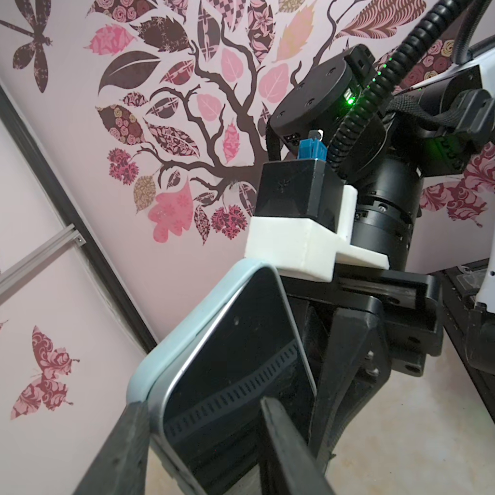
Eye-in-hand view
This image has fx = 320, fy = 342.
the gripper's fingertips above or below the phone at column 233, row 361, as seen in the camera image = Below
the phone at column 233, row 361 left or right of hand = Right
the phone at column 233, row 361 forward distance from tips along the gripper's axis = 0.9in
